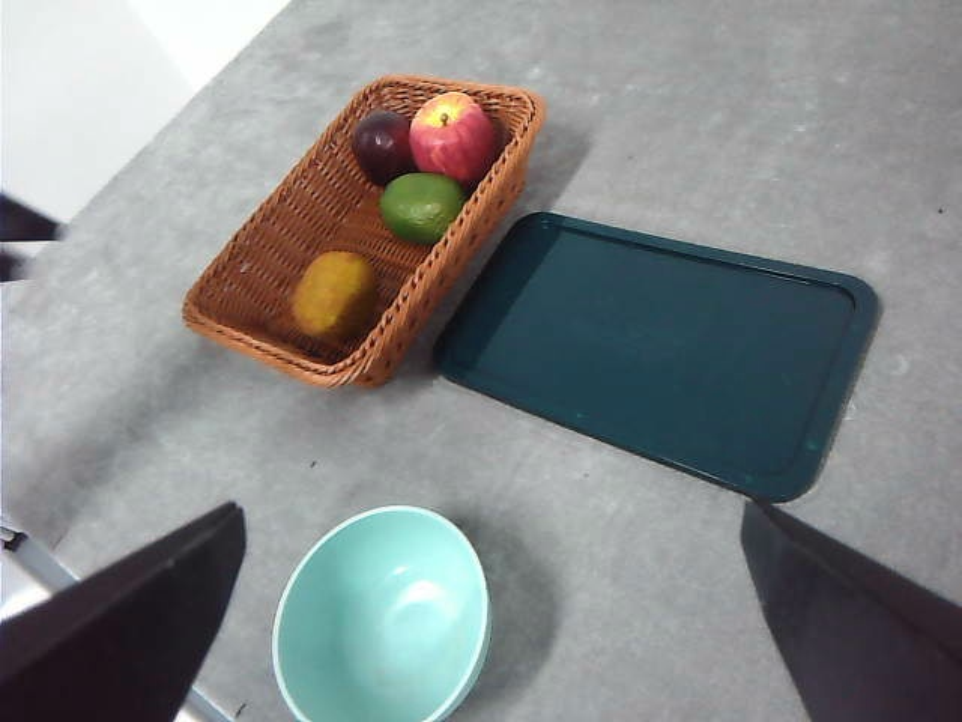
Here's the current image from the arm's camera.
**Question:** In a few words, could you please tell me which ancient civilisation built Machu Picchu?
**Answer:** The Inca civilisation

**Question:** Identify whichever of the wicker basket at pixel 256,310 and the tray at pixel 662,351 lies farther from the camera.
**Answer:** The farther one is the wicker basket.

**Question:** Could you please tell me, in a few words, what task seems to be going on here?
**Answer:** Probably sorting or moving fruit

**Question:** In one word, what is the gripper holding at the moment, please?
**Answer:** Nothing

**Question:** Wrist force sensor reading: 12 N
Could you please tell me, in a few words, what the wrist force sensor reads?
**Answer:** 12 N

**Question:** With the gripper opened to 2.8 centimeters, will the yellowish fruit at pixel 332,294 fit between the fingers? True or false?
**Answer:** false

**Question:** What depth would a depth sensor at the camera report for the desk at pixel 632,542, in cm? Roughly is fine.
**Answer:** It's about 39 centimeters away.

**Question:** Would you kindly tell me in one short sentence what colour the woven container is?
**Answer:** The woven container is orange-brown.

